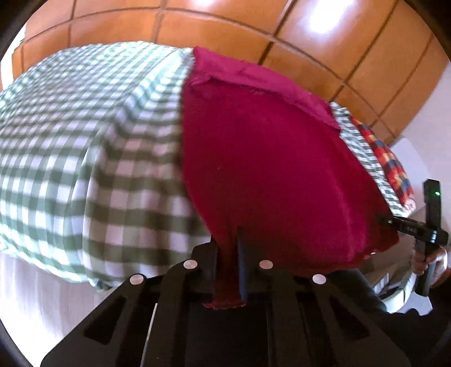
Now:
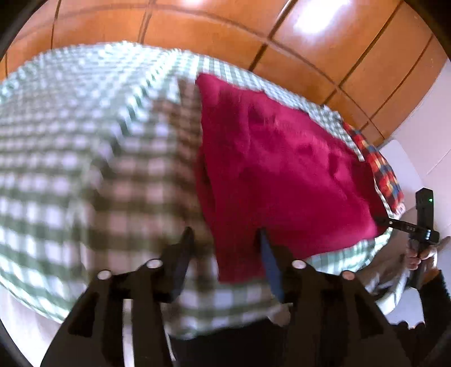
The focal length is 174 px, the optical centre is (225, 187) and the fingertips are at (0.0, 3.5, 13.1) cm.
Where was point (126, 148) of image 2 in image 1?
[132, 132]
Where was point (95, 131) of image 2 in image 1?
[106, 116]
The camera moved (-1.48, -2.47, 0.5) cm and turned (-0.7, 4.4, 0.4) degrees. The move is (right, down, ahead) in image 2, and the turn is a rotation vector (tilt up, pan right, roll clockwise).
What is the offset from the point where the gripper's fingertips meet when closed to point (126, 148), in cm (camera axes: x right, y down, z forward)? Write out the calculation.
Same point in image 1: (132, 132)
Lens distortion: too large to triangulate
Estimated depth: about 15.6 cm
Right of the camera: about -10.2 cm
Down from the camera: about -4.1 cm
From the fingertips = (right, down, depth) - fingertips = (-10.2, -4.1, 15.6) - (0.0, 3.5, 13.1) = (-10.2, -7.6, 2.5) cm
Between the fingers? no
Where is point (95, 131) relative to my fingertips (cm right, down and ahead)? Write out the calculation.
Same point in image 1: (106, 116)
Lens distortion: too large to triangulate
Estimated depth: about 15.0 cm
Right of the camera: about -14.8 cm
Down from the camera: about -6.4 cm
From the fingertips = (right, down, depth) - fingertips = (-14.8, -6.4, 15.0) - (0.0, 3.5, 13.1) = (-14.8, -9.9, 1.9) cm
Between the fingers? no
